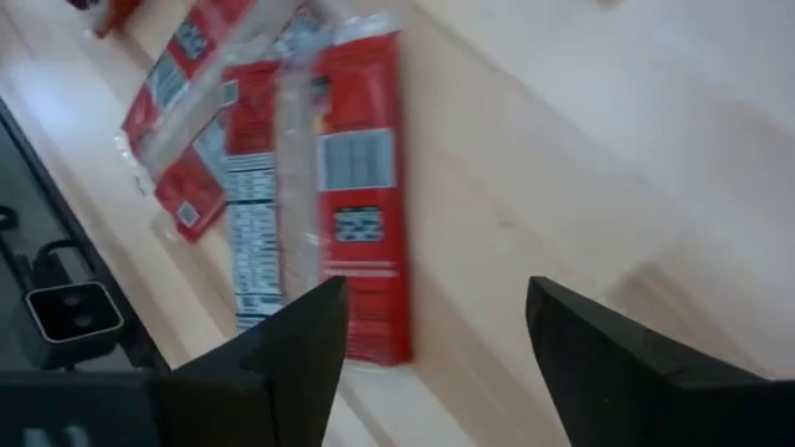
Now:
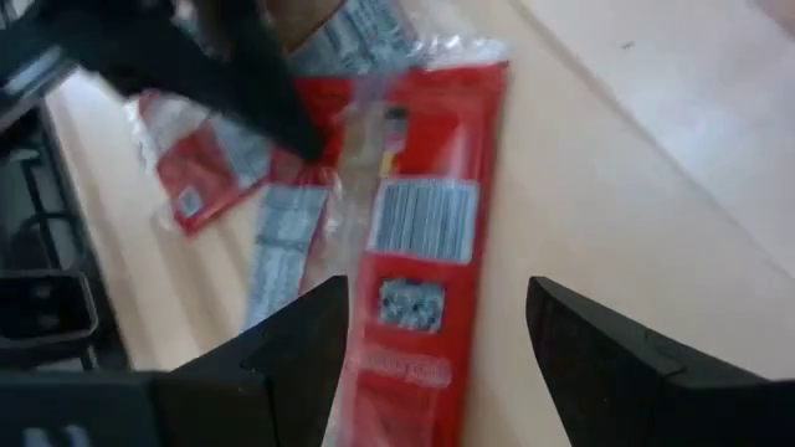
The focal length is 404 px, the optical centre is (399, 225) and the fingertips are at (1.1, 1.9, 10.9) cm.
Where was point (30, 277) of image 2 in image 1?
[58, 289]
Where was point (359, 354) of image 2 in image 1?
[328, 267]
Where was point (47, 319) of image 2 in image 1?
[82, 320]
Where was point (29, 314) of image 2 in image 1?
[64, 318]
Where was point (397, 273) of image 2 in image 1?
[344, 204]
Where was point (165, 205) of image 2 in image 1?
[167, 220]
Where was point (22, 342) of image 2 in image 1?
[63, 340]
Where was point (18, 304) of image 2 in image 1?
[54, 311]
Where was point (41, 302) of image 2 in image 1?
[73, 307]
